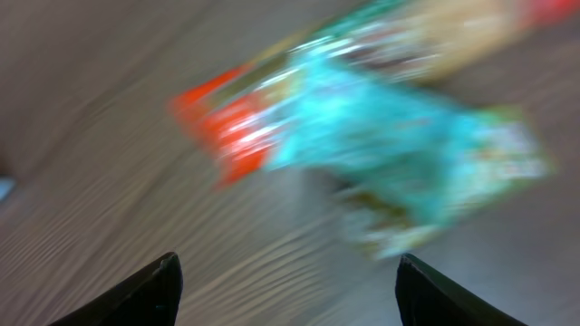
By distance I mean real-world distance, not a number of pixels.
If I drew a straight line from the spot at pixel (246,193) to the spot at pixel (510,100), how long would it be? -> 8.9 inches
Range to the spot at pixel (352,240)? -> 10.2 inches
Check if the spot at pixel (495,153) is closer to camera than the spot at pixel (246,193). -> Yes
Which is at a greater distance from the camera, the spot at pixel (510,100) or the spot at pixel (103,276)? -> The spot at pixel (103,276)
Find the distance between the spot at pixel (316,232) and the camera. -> 10.4 inches
